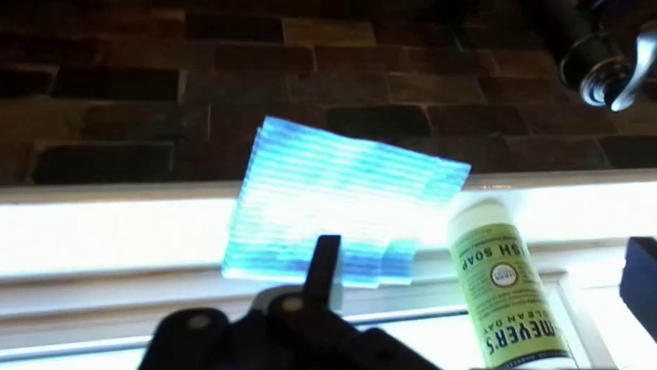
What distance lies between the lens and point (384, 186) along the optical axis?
0.385 m

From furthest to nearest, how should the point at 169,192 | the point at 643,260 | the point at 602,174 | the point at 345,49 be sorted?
1. the point at 345,49
2. the point at 602,174
3. the point at 169,192
4. the point at 643,260

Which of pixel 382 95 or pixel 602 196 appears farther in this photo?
pixel 382 95

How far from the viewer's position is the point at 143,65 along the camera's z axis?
0.504 m

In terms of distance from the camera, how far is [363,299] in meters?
0.460

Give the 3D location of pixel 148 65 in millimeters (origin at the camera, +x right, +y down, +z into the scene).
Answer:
(-165, -110, 504)

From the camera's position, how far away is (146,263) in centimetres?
42.7

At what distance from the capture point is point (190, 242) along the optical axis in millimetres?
412

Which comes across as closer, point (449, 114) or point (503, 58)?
point (449, 114)

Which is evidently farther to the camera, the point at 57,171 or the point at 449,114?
the point at 449,114

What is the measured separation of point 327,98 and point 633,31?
1.458 ft

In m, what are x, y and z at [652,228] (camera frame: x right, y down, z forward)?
(0.333, 0.044, 0.506)

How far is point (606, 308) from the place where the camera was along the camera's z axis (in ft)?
1.708

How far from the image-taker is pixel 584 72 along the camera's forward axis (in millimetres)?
415

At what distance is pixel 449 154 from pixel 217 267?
8.87 inches

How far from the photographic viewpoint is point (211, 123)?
1.512 feet

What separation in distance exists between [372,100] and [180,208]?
216 mm

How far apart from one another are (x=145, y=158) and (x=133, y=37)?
0.164 metres

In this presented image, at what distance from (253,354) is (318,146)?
251 mm

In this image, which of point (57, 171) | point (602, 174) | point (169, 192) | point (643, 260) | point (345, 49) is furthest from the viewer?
point (345, 49)

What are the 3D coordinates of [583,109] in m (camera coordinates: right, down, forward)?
(0.272, -0.081, 0.536)

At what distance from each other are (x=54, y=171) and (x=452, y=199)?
0.993ft

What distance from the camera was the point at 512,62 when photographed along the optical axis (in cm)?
57.7
